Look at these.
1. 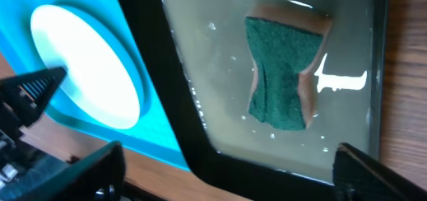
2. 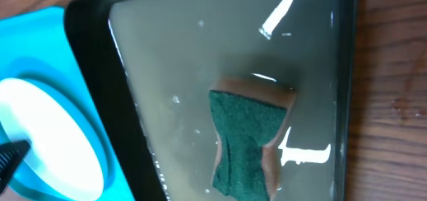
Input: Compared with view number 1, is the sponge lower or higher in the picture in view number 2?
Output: lower
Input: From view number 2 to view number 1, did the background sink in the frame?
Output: no
